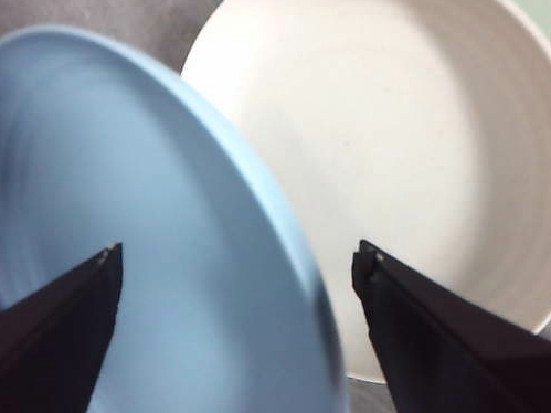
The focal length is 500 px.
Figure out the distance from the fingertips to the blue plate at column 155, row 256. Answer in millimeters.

approx. 62 millimeters

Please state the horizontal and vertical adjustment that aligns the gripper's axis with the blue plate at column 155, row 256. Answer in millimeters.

31 millimeters left / 28 millimeters down

